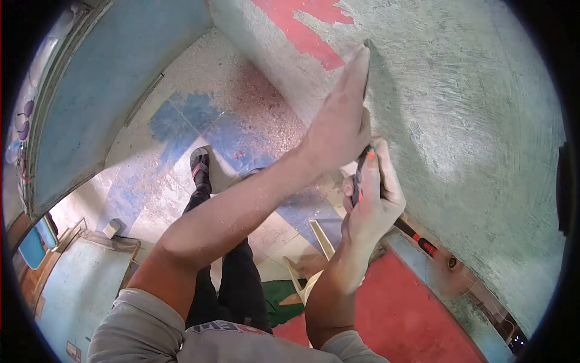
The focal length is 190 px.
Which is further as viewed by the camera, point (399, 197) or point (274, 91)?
point (274, 91)

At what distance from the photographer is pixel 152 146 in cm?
81.9

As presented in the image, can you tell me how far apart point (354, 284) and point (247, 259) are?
405mm

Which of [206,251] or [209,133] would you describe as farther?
[209,133]

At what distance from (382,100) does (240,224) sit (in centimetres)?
31.6

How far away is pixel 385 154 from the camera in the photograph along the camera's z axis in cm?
22.0

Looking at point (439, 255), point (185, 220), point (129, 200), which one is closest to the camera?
point (185, 220)

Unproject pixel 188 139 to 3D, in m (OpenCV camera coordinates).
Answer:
(-0.541, -0.265, 0.876)

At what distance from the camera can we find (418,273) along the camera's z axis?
1019mm

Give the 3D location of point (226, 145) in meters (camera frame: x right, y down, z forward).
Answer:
(-0.332, -0.233, 0.944)

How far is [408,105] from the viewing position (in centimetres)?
22.8

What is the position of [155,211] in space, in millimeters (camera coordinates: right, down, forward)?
(-866, 150, 974)

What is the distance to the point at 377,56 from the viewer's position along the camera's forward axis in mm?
200

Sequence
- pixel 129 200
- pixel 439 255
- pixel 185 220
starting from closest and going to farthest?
pixel 185 220, pixel 439 255, pixel 129 200

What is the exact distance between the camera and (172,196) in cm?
96.6

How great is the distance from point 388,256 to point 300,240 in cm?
97.3

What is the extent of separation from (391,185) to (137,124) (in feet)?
3.81

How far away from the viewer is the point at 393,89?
0.766 ft

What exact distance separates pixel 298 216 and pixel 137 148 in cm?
111.6

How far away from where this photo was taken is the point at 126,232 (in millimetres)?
933

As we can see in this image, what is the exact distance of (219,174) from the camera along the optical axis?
99.2 cm

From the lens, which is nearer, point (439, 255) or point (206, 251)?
point (206, 251)

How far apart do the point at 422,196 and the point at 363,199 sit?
0.29 meters
